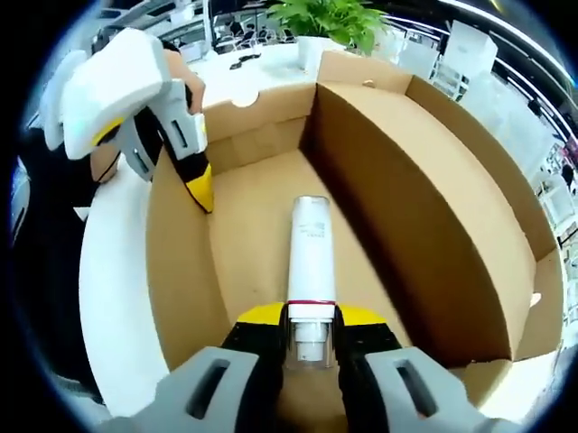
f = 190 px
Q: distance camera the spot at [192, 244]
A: 12.9 centimeters
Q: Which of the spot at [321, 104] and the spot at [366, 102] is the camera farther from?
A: the spot at [321, 104]
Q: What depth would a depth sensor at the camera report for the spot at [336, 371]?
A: 11.4 centimeters
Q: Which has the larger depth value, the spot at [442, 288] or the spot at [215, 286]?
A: the spot at [215, 286]
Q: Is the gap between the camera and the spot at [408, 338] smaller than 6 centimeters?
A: no
